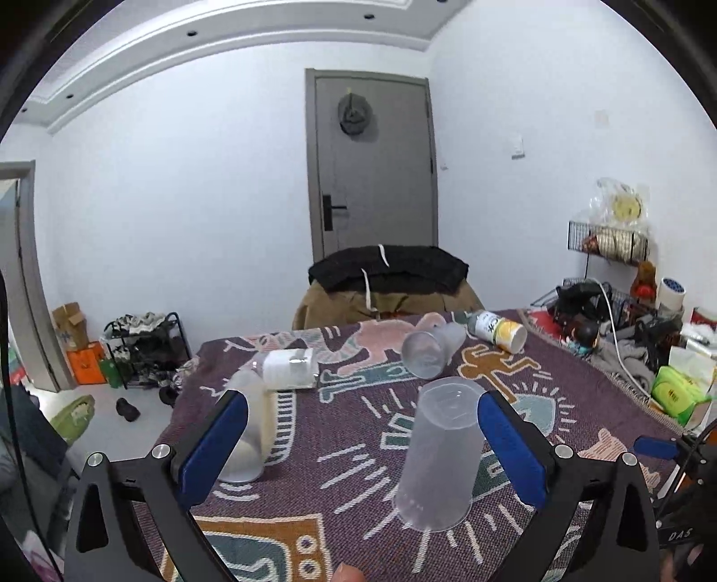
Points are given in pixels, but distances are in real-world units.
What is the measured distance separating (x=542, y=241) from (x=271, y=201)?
1.537 meters

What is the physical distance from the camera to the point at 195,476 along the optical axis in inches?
2.38

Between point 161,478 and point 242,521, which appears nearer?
point 161,478

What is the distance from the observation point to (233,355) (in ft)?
1.748

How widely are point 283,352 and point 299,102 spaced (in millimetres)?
1737

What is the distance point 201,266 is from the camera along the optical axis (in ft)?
5.296

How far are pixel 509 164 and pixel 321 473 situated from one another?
4.584 feet

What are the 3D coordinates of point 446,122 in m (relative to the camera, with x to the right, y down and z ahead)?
(0.570, -1.255, 1.456)

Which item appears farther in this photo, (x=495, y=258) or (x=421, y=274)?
(x=495, y=258)

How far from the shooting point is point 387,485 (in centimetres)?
26.8

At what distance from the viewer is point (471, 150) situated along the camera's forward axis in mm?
1305

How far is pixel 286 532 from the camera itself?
0.206m

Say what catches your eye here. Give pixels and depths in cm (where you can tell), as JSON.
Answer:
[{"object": "white cup", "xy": [423, 355], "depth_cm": 46.2}, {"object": "green pack", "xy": [679, 394]}, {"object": "patterned cloth", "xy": [560, 394], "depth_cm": 36.9}, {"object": "wire rack", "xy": [607, 242]}, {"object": "tall frosted clear cup", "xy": [442, 452]}, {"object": "yellow-labelled bottle", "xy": [498, 331], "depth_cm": 52.1}]

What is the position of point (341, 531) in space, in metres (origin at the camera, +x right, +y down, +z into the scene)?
(-0.019, 0.223, 0.212)

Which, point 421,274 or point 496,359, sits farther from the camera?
point 421,274

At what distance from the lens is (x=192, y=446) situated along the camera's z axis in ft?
0.217

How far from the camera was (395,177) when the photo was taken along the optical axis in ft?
5.607

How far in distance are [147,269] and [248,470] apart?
191.8 cm
